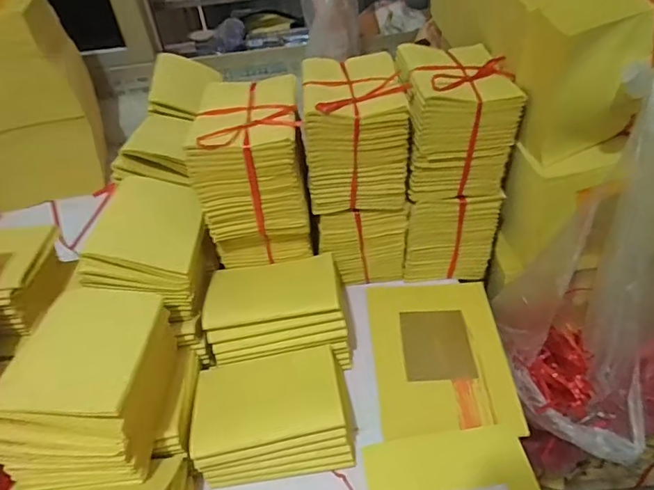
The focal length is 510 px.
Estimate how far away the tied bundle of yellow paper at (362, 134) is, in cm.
64.9
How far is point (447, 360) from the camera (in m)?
0.632
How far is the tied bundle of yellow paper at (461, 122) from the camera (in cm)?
65.2
